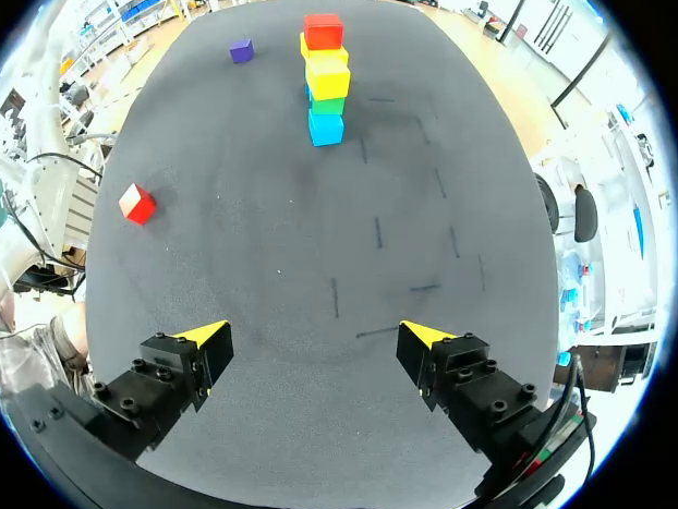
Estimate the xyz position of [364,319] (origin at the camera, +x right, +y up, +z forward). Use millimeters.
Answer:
(23, -58, 198)

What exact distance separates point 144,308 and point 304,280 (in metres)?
0.185

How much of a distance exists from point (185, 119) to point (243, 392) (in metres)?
0.339

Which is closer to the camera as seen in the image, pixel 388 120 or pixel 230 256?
pixel 230 256

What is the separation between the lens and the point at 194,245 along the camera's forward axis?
196 mm

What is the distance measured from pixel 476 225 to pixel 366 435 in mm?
250

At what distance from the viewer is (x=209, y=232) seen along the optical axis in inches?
7.86

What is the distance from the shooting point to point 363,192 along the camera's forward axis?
218 millimetres

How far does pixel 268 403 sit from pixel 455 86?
494 millimetres

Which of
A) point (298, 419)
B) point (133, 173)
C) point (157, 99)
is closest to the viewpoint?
point (298, 419)

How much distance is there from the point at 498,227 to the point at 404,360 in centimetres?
21.8

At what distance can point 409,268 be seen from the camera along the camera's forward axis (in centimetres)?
20.9

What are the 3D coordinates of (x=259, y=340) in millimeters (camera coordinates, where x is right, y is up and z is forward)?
(-69, -78, 188)

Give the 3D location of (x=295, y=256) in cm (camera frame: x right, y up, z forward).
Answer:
(-3.8, -0.2, 20.2)

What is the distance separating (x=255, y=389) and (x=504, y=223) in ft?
1.067

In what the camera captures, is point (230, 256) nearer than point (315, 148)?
Yes

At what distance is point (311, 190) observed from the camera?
0.703 ft

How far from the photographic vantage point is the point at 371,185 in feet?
0.722

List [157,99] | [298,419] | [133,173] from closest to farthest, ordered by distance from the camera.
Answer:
[298,419] < [133,173] < [157,99]

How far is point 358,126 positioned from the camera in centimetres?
23.2

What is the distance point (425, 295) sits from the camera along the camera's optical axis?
0.206 meters

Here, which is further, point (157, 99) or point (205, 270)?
point (157, 99)

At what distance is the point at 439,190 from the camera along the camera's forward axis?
226 mm
